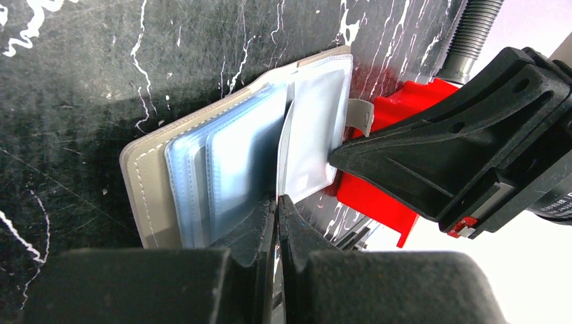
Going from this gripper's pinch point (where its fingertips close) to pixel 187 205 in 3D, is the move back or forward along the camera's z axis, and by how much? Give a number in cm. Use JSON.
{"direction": "back", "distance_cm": 4.7}

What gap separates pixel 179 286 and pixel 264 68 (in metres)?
0.119

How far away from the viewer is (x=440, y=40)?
412 mm

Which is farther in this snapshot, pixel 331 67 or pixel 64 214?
pixel 331 67

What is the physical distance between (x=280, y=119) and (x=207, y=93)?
3.9 centimetres

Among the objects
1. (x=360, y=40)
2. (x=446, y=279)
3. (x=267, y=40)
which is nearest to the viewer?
(x=446, y=279)

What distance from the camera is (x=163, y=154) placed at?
3.66 inches

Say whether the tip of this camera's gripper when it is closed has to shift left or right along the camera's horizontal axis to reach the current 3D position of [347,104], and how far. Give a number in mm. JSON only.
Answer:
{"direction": "right", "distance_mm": 47}

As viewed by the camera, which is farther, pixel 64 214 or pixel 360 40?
pixel 360 40

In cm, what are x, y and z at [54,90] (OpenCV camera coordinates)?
(-5.8, -1.9, 7.3)

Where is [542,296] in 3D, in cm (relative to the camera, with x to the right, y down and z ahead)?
(52.4, 26.4, 57.7)

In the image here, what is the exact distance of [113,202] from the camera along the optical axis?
100 mm

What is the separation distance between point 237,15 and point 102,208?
0.085 m

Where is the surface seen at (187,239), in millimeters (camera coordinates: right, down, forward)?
(-35, 28, 110)

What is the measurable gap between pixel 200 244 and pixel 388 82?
25.6 centimetres

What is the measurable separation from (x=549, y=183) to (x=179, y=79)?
0.177m

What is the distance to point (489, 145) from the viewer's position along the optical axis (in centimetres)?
15.6

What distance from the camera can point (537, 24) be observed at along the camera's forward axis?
0.511 m

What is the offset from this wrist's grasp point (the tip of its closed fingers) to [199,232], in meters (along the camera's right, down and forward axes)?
(-0.029, 0.008, -0.037)

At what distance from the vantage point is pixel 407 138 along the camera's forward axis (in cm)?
17.5

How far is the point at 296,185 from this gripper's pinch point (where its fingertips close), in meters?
0.045

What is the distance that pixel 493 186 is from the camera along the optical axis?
6.05 inches

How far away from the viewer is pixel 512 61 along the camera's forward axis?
151 mm

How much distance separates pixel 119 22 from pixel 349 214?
0.366m

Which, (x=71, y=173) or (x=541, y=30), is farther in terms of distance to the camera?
(x=541, y=30)

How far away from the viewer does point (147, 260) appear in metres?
0.033

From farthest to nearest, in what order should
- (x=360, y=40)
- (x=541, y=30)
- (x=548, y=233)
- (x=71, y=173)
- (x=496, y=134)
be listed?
1. (x=548, y=233)
2. (x=541, y=30)
3. (x=360, y=40)
4. (x=496, y=134)
5. (x=71, y=173)
